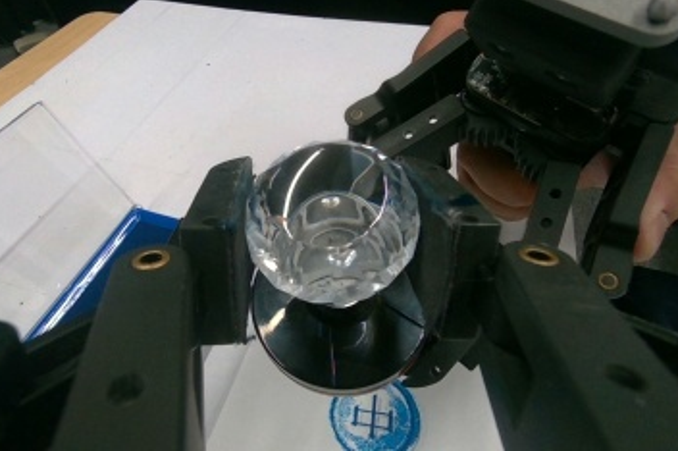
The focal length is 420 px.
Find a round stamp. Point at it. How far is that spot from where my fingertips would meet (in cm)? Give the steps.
Where the fingertips would meet: at (321, 202), depth ≈ 10.8 cm
Round stamp: at (374, 417), depth ≈ 20.1 cm
Ahead = object depth − fingertip depth = 20.1 − 10.8 = 9.3 cm
Right of the fingertips ≈ 3.0 cm
Down from the fingertips ≈ 10.0 cm
Distance = √(ahead² + right² + down²) = √(9.3² + 3.0² + 10.0²) = 14.0 cm
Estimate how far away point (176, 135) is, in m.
0.354
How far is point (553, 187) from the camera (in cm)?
13.0
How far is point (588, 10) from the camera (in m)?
0.085
